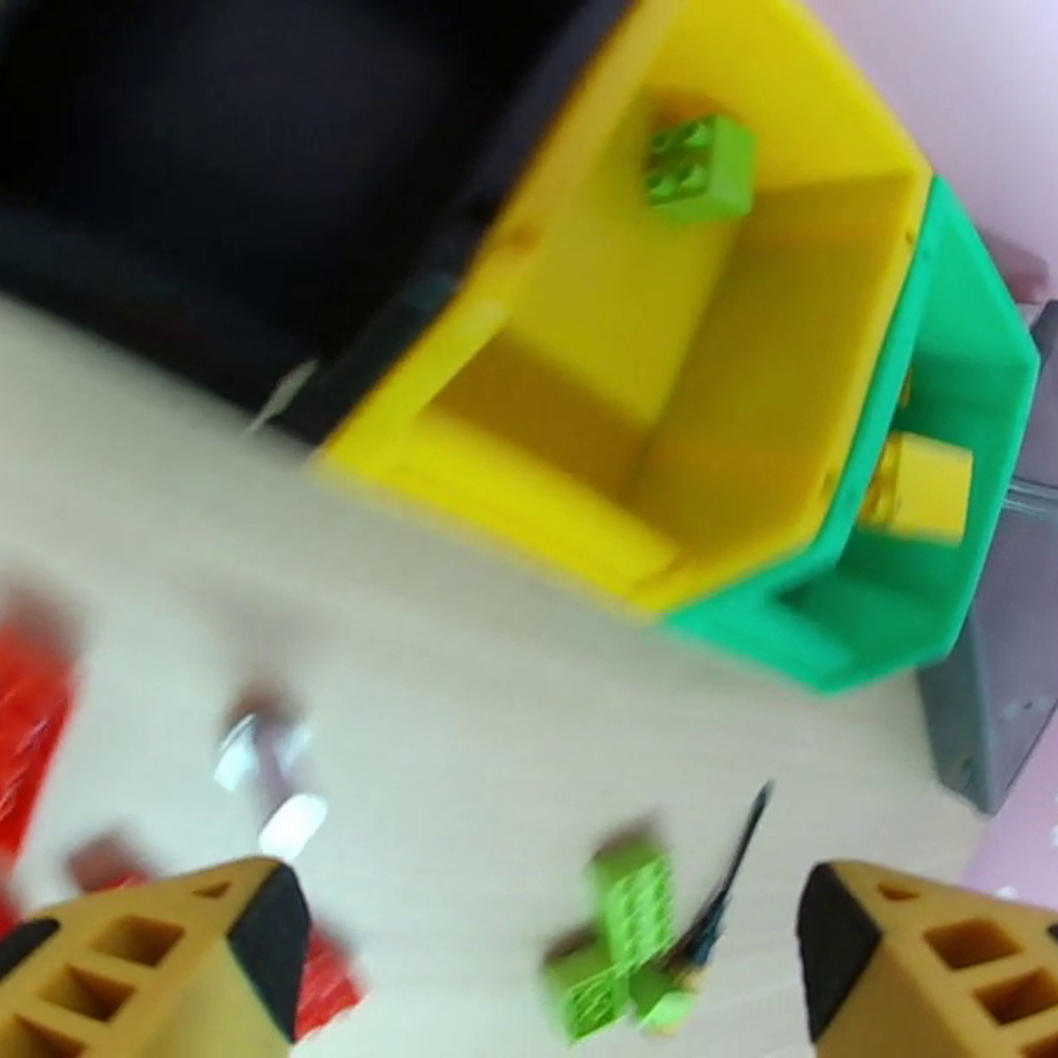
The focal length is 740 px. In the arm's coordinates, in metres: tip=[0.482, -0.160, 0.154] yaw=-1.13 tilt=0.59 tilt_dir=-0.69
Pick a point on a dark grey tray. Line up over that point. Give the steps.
Dark grey tray: pixel (1010, 576)
Going straight down, the gripper lands at: (301, 607)
Offset right in the picture ≈ 0.329 m
Offset up in the picture ≈ -0.024 m, after correcting for the viewing angle (in raw pixels, the point is above the landing spot)
Picture right, in the arm's axes = (cos(yaw), sin(yaw)) = (cos(-1.13), sin(-1.13)) = (0.427, -0.904)
Picture up, in the arm's axes = (-sin(yaw), cos(yaw)) = (0.904, 0.427)
Move = offset right × picture right + offset up × picture up = 0.329 × (0.427, -0.904) + (-0.024) × (0.904, 0.427) = (0.119, -0.308) m
Target = tip + move = (0.482, -0.160) + (0.119, -0.308) = (0.601, -0.468) m
Distance to move = √(0.119² + (-0.308)²) = 0.330 m
Lined up before moving (within 0.02 m)? 0.330 ≥ 0.02, so no
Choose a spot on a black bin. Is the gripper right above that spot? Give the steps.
Black bin: pixel (195, 173)
Going straight down, the gripper lands at: (301, 607)
Offset right in the picture ≈ -0.030 m
Offset up in the picture ≈ 0.127 m
Picture right, in the arm's axes = (cos(yaw), sin(yaw)) = (cos(-1.13), sin(-1.13)) = (0.427, -0.904)
Picture up, in the arm's axes = (-sin(yaw), cos(yaw)) = (0.904, 0.427)
Move = offset right × picture right + offset up × picture up = -0.030 × (0.427, -0.904) + 0.127 × (0.904, 0.427) = (0.102, 0.081) m
Target = tip + move = (0.482, -0.160) + (0.102, 0.081) = (0.584, -0.079) m
Distance to move = √(0.102² + 0.081²) = 0.130 m
Lined up (within 0.02 m)? 0.130 ≥ 0.02, so no
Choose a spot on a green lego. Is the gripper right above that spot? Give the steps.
Green lego: pixel (700, 164)
Going straight down, the gripper lands at: (301, 607)
Offset right in the picture ≈ 0.122 m
Offset up in the picture ≈ 0.139 m
Picture right, in the arm's axes = (cos(yaw), sin(yaw)) = (cos(-1.13), sin(-1.13)) = (0.427, -0.904)
Picture up, in the arm's axes = (-sin(yaw), cos(yaw)) = (0.904, 0.427)
Move = offset right × picture right + offset up × picture up = 0.122 × (0.427, -0.904) + 0.139 × (0.904, 0.427) = (0.178, -0.051) m
Target = tip + move = (0.482, -0.160) + (0.178, -0.051) = (0.660, -0.211) m
Distance to move = √(0.178² + (-0.051)²) = 0.185 m
Lined up (within 0.02 m)? 0.185 ≥ 0.02, so no
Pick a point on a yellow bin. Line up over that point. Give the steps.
Yellow bin: pixel (662, 347)
Going straight down, the gripper lands at: (301, 607)
Offset right in the picture ≈ 0.127 m
Offset up in the picture ≈ 0.077 m
Picture right, in the arm's axes = (cos(yaw), sin(yaw)) = (cos(-1.13), sin(-1.13)) = (0.427, -0.904)
Picture up, in the arm's axes = (-sin(yaw), cos(yaw)) = (0.904, 0.427)
Move = offset right × picture right + offset up × picture up = 0.127 × (0.427, -0.904) + 0.077 × (0.904, 0.427) = (0.124, -0.082) m
Target = tip + move = (0.482, -0.160) + (0.124, -0.082) = (0.606, -0.242) m
Distance to move = √(0.124² + (-0.082)²) = 0.149 m
Lined up before moving (within 0.02 m)? 0.149 ≥ 0.02, so no
